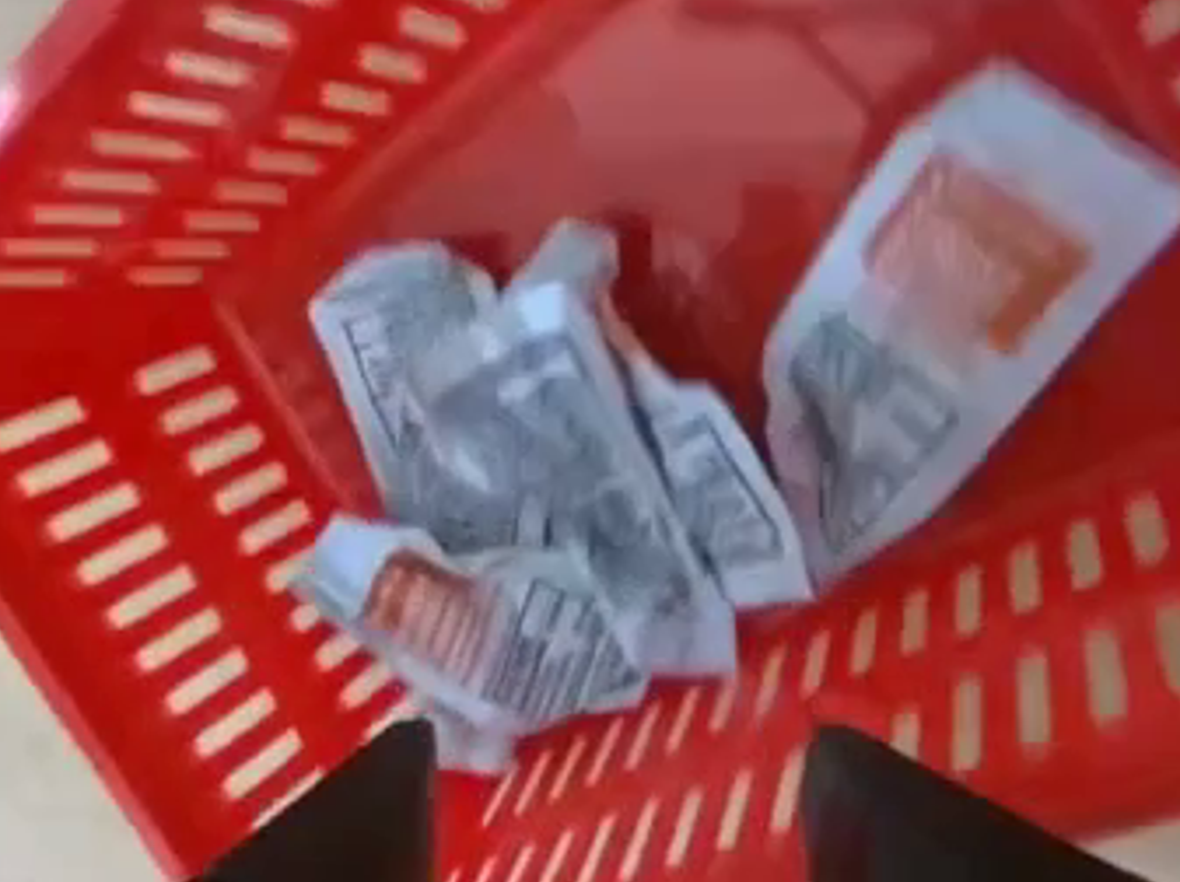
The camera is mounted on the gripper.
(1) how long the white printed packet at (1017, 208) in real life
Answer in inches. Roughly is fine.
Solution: approximately 2 in
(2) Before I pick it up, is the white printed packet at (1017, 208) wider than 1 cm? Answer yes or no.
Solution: yes
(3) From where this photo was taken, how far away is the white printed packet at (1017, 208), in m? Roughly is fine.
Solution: approximately 0.13 m
